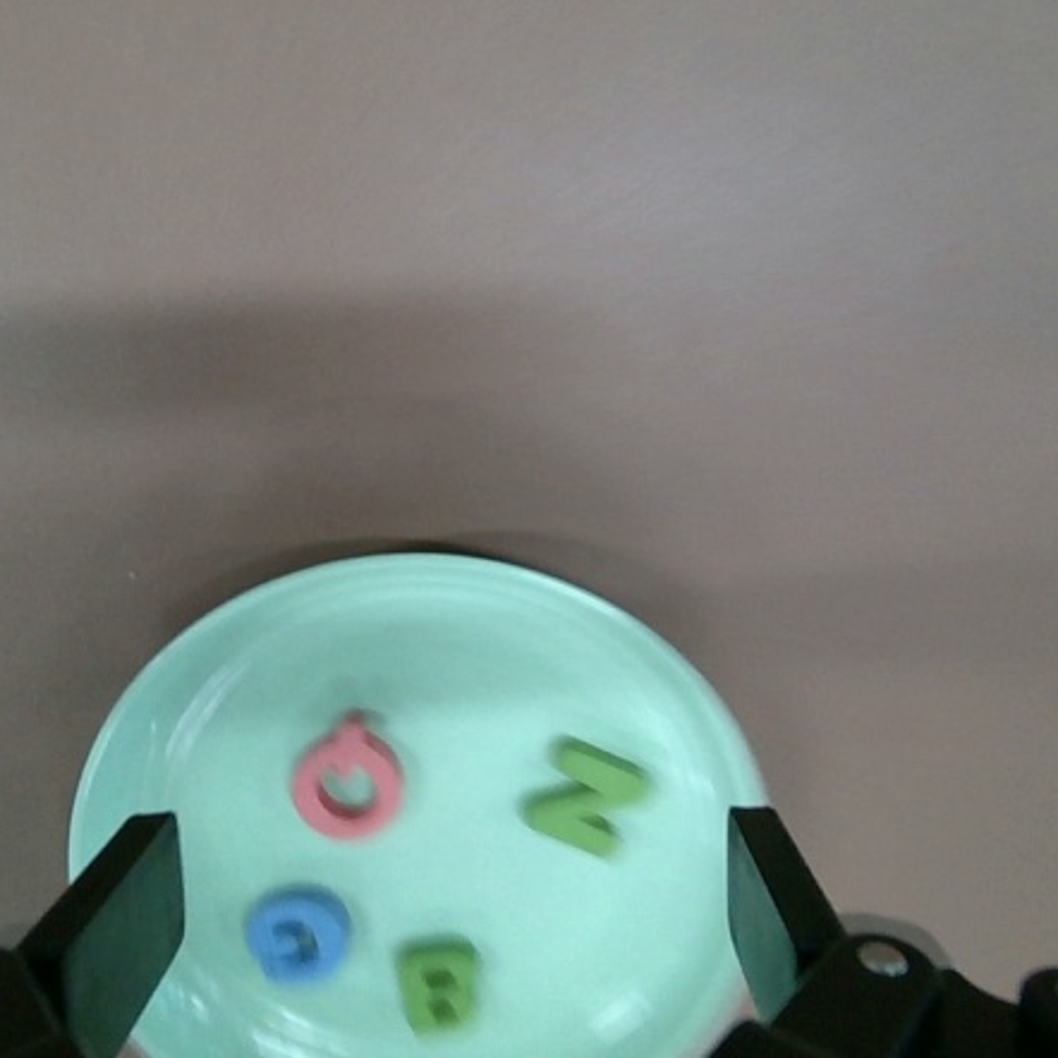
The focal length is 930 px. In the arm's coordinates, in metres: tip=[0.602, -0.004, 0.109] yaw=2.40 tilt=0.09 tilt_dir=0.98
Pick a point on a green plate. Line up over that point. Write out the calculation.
Green plate: pixel (534, 908)
Where the gripper would land: (468, 622)
Gap right in the image ≈ 0.018 m
Gap up in the image ≈ -0.096 m
Image right, in the arm's axes = (cos(yaw), sin(yaw)) = (cos(2.40), sin(2.40)) = (-0.737, 0.675)
Image up, in the arm's axes = (-sin(yaw), cos(yaw)) = (-0.675, -0.737)
Move = gap right · image right + gap up · image up = 0.018 · (-0.737, 0.675) + (-0.096) · (-0.675, -0.737) = (0.052, 0.083) m
Target = tip + move = (0.602, -0.004) + (0.052, 0.083) = (0.654, 0.079) m
Length of the move = √(0.052² + 0.083²) = 0.098 m
Lined up to begin with (within 0.02 m)? 0.098 ≥ 0.02, so no
